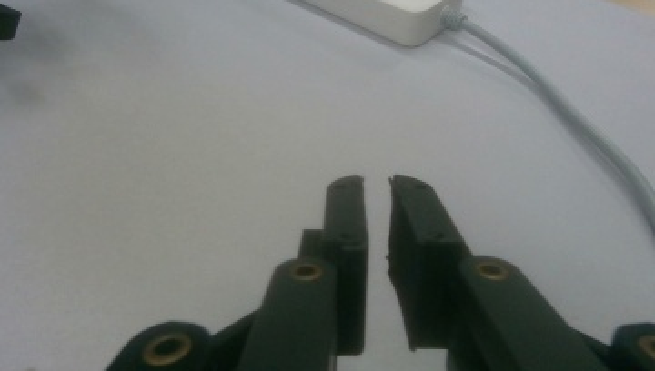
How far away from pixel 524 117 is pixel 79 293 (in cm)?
25.9

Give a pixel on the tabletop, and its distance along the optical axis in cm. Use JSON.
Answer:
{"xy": [166, 119], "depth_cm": 25.1}

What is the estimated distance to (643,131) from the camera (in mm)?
232

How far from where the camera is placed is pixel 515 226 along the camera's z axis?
194 mm

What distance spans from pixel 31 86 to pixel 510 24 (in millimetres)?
358

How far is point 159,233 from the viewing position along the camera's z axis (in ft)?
0.647

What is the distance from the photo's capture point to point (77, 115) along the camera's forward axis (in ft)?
0.838

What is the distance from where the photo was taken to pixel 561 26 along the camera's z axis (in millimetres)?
309

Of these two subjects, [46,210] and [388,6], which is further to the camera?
[388,6]

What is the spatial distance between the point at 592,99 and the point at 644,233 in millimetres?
104

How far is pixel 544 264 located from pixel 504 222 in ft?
0.087

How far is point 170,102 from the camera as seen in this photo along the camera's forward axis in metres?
0.261

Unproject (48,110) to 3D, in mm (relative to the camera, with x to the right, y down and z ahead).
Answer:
(-180, -49, 260)

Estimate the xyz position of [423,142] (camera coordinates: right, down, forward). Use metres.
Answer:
(0.057, -0.025, 0.232)

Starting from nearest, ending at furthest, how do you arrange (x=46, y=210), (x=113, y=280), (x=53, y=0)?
1. (x=113, y=280)
2. (x=46, y=210)
3. (x=53, y=0)

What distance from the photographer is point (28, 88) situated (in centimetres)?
27.5

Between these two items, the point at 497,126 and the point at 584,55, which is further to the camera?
the point at 584,55

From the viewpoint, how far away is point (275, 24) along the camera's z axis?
319mm
